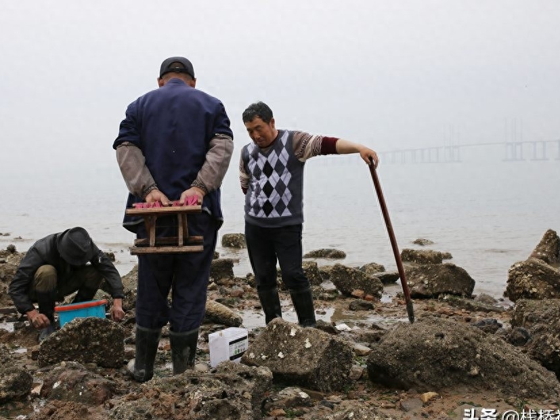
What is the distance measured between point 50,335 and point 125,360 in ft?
1.87

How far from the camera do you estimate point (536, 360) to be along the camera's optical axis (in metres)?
4.29

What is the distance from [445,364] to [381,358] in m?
0.39

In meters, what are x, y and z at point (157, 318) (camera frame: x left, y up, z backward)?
(0.77, -0.69, -3.78)

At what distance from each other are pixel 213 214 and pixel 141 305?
2.46 feet

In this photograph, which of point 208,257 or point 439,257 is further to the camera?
point 439,257

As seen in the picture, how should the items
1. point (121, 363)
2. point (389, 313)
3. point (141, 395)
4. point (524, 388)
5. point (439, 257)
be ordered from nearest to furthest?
point (141, 395), point (524, 388), point (121, 363), point (389, 313), point (439, 257)

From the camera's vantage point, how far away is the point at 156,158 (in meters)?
3.59

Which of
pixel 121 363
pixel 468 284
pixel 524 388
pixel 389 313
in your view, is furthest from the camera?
pixel 468 284

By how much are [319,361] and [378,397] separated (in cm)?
41

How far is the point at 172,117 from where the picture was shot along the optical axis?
3572mm

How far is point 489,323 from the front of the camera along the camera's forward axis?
5543 millimetres

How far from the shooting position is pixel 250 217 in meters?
5.01

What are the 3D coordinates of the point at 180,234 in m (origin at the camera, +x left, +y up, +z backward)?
(0.57, -0.14, -3.42)

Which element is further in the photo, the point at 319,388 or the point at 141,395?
the point at 319,388

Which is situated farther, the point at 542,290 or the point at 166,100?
the point at 542,290

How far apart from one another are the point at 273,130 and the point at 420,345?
6.66 feet

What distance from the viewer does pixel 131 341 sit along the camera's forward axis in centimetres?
503

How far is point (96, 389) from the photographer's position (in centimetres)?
351

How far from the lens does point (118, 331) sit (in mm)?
4246

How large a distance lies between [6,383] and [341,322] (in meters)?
3.48

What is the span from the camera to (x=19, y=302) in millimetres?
4886

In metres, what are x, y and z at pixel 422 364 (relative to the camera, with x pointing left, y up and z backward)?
(-0.87, -0.94, -3.72)
